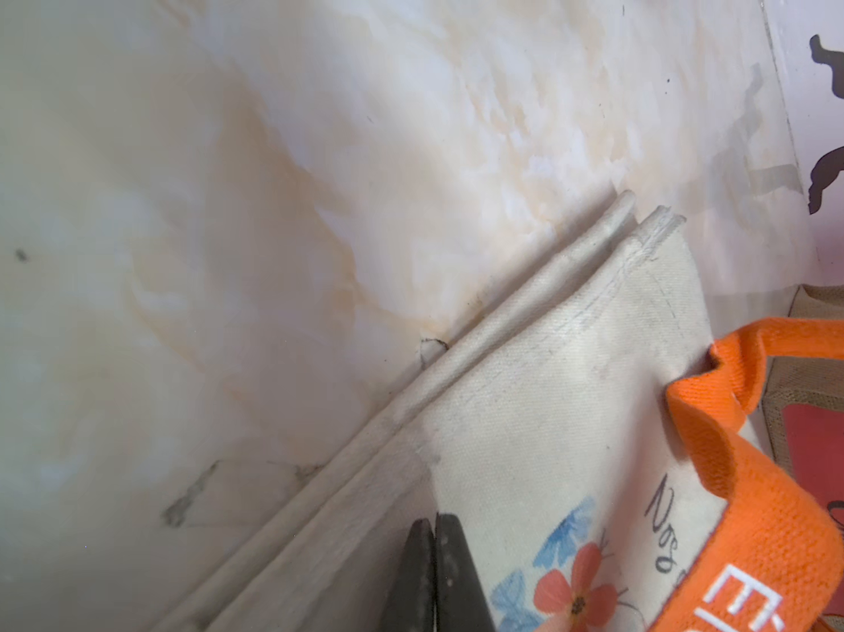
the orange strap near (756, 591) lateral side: right
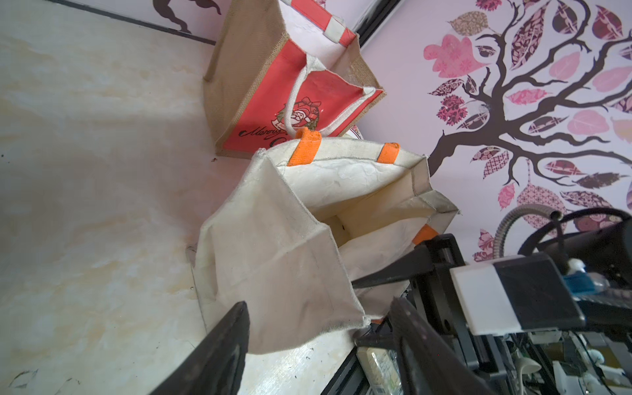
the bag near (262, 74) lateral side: left
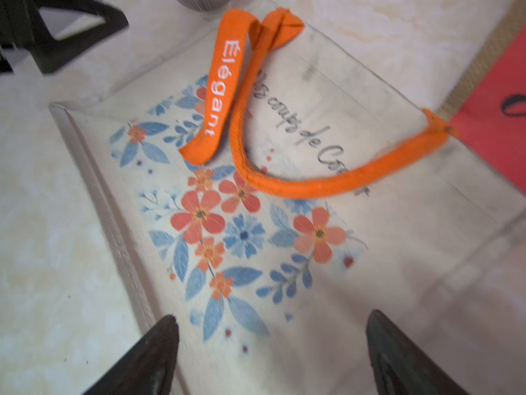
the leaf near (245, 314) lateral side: left
